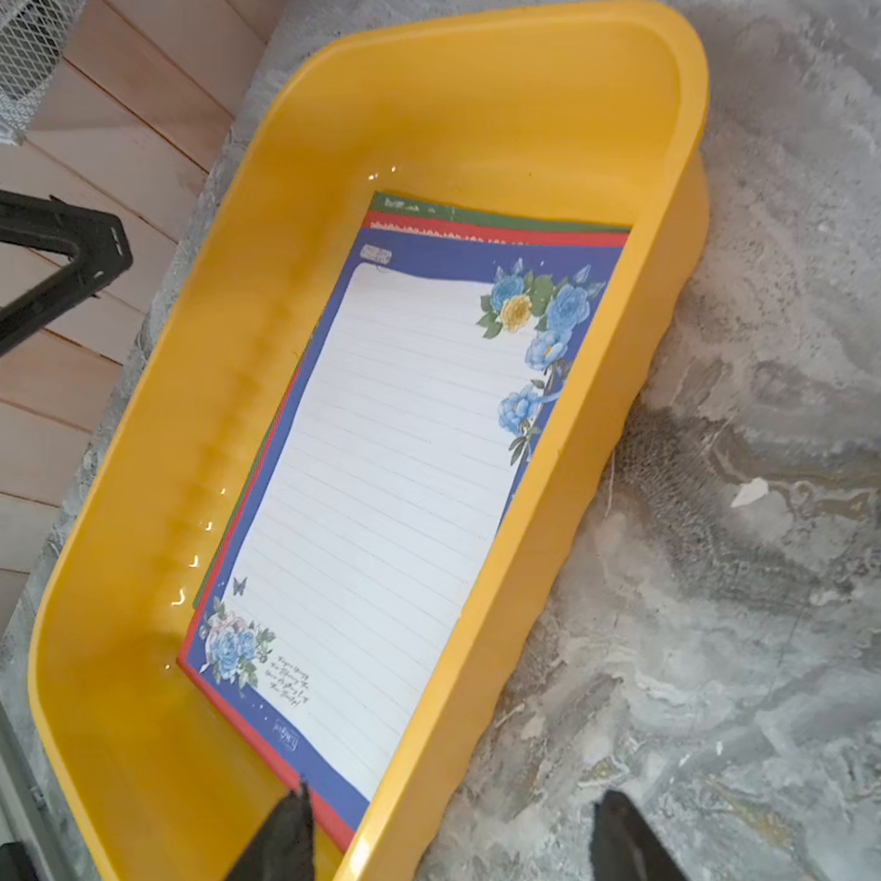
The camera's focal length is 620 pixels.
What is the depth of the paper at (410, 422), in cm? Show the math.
Real size ≈ 26.1 cm
Edges: (262, 752), (499, 227)
Apparent size = √((499 − 262)² + (752 − 227)²) = 576 px
Distance from the camera = focal length × real size ÷ apparent size = 620 × 26.1 ÷ 576 = 28.1 cm
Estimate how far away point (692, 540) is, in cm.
21.8
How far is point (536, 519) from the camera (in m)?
0.18
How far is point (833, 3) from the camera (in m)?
0.24
